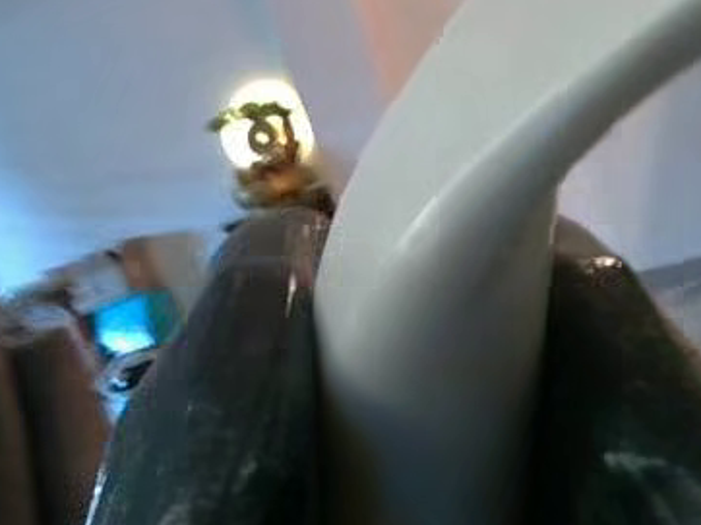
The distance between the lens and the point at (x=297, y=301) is 7 cm.
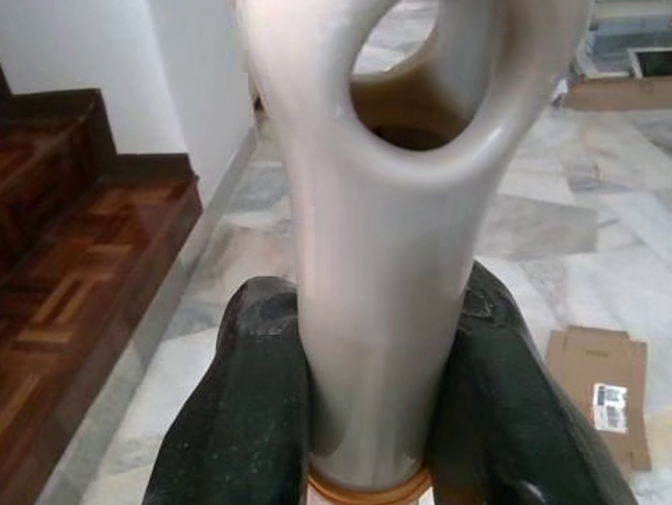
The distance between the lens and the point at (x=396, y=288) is 6 cm.
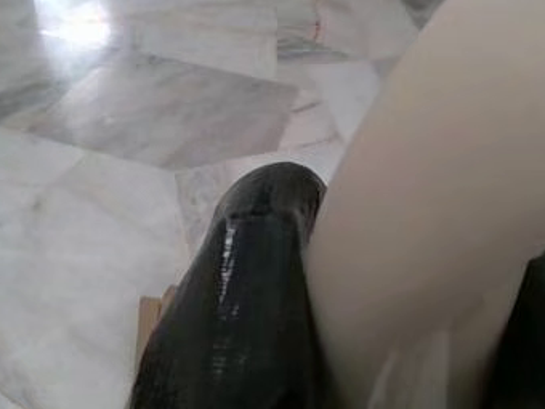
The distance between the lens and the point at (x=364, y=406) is 7 cm.
